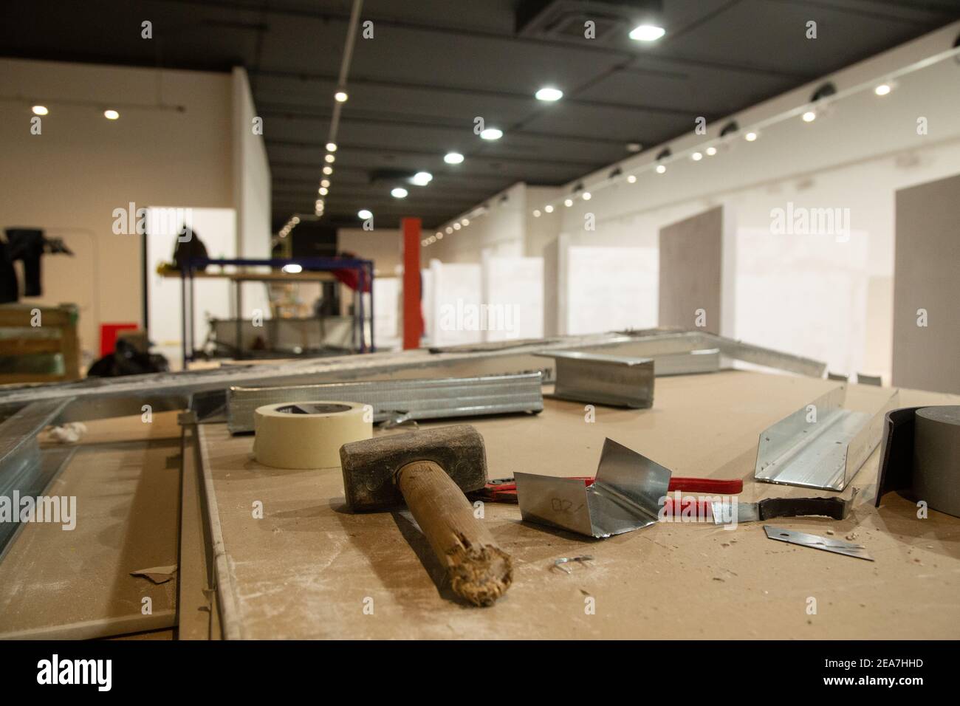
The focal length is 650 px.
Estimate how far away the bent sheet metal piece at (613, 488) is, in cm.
96.7
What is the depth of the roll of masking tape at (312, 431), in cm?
130.1
